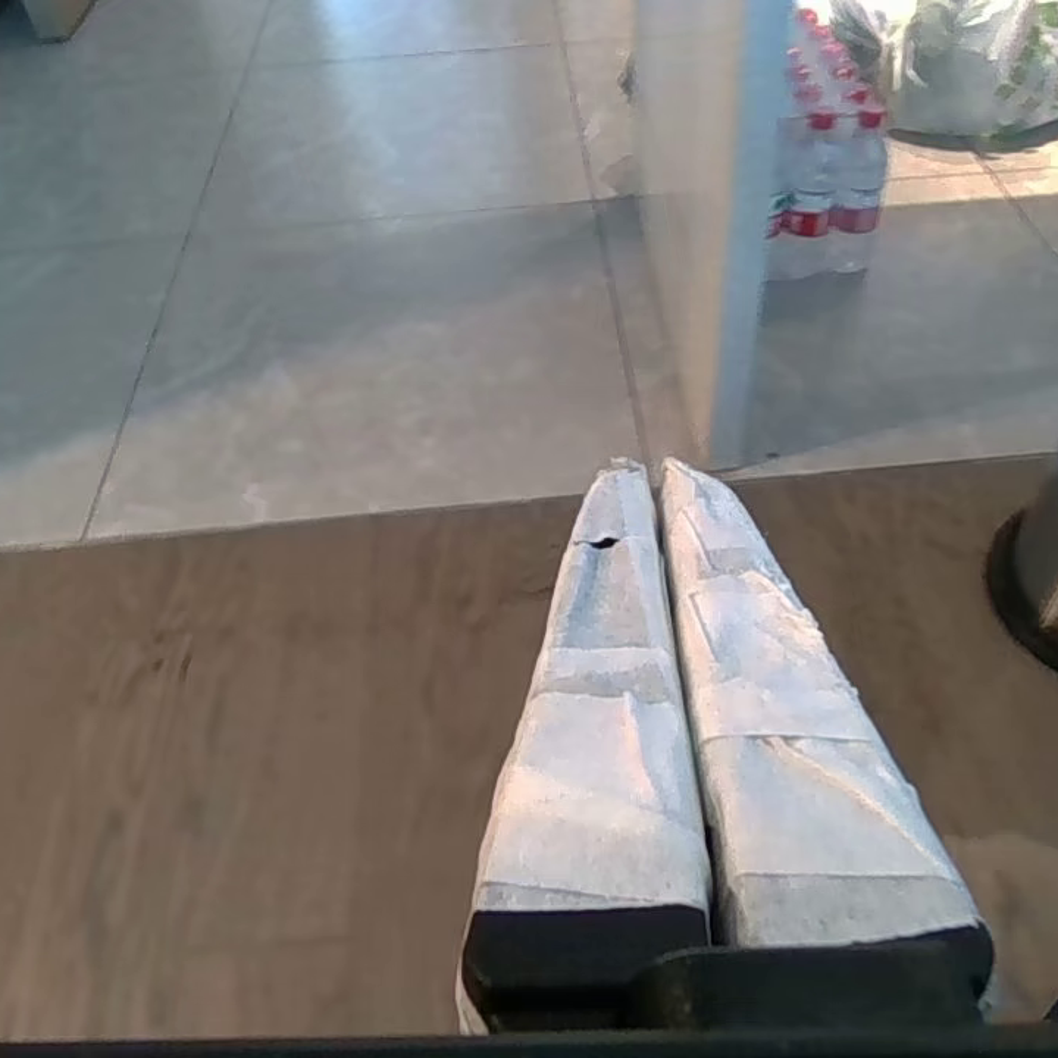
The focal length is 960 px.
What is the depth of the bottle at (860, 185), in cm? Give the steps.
Real size ≈ 20.5 cm
Opposite edges: (848, 272), (871, 107)
Apparent size = √((871 − 848)² + (272 − 107)²) = 167 px
Distance from the camera = focal length × real size / apparent size = 960 × 20.5 / 167 = 117.8 cm
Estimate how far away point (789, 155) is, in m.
1.157
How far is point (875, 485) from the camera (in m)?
1.020
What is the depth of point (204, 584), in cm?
96.4
